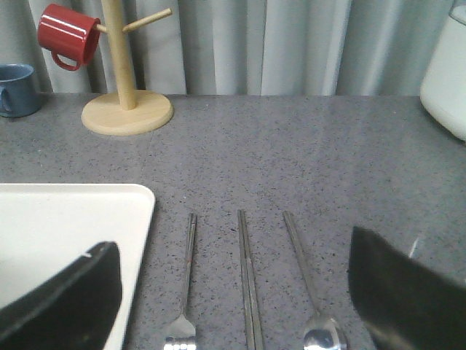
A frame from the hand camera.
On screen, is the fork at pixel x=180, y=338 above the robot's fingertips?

no

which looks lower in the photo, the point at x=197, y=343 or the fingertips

the point at x=197, y=343

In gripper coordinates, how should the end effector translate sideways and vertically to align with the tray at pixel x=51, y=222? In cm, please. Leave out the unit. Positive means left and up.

20.5, -12.8

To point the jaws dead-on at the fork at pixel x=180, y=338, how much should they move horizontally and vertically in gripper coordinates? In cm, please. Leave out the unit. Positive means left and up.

4.6, -16.7

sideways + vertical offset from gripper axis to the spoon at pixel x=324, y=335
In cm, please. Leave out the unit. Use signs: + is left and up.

-7.5, -17.0

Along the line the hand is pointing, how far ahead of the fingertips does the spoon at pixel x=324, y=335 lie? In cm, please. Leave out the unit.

14.0

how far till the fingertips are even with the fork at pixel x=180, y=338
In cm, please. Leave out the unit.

13.2

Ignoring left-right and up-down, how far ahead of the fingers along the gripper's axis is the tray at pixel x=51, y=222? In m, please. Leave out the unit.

0.256

